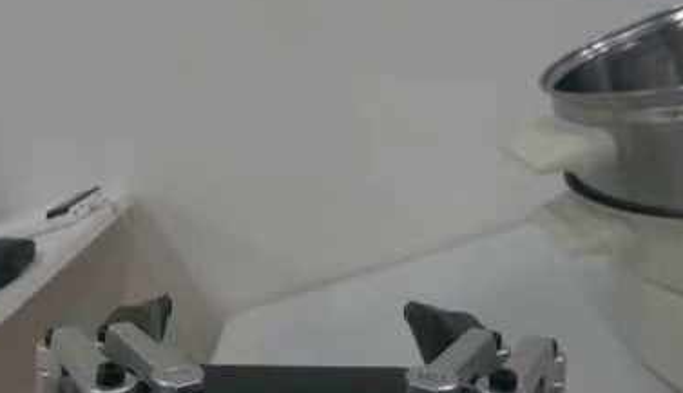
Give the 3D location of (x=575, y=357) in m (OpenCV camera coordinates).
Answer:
(0.184, 0.128, 0.509)

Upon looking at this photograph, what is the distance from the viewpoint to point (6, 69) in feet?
2.354

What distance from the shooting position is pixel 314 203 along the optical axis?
762mm

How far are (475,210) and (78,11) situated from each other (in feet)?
1.805

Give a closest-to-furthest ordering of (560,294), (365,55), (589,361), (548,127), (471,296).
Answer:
(548,127)
(589,361)
(560,294)
(471,296)
(365,55)

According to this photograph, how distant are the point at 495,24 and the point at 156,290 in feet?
1.805

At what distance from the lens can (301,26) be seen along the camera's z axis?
69.6cm

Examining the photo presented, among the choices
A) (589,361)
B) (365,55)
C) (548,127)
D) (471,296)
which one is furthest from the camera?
(365,55)

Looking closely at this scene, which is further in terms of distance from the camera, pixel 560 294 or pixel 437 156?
pixel 437 156

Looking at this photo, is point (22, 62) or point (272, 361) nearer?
point (272, 361)

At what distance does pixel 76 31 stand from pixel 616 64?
0.594 meters

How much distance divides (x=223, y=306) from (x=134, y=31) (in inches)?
15.00

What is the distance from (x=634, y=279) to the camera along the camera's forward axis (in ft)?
1.390

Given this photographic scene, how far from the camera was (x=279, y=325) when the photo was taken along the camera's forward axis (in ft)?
2.411

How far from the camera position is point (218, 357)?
2.339 feet

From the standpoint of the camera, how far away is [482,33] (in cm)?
69.7

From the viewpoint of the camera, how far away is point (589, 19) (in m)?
0.690

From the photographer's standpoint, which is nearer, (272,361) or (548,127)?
(548,127)

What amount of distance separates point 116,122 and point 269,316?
0.316m

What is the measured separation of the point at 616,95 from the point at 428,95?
383mm

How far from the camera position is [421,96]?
28.35 inches

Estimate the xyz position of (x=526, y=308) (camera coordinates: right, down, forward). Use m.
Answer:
(0.171, 0.105, 0.592)

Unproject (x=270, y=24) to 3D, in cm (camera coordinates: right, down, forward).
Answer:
(-8.5, -20.5, 69.6)
